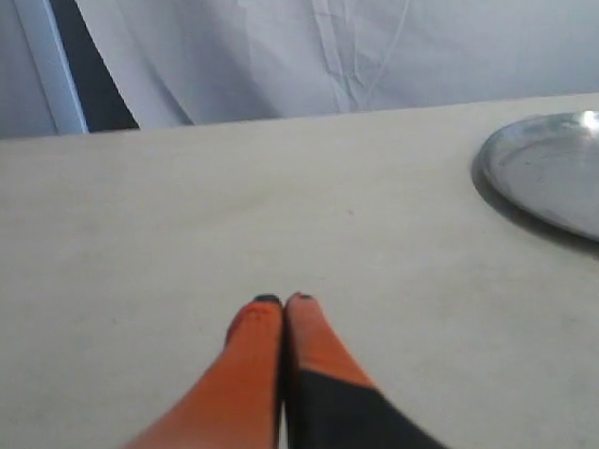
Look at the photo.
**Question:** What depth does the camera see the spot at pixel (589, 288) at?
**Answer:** 385 mm

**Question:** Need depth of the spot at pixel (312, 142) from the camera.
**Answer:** 606 mm

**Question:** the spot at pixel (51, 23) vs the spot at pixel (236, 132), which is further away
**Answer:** The spot at pixel (51, 23)

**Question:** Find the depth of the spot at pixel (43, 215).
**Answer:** 510 mm

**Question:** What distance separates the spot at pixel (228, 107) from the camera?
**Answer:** 791 mm

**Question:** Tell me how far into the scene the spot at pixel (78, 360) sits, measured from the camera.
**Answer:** 356 mm

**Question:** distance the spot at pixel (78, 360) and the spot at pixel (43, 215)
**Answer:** 208 mm

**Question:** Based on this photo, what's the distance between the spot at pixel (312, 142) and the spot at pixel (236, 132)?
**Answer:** 101 mm

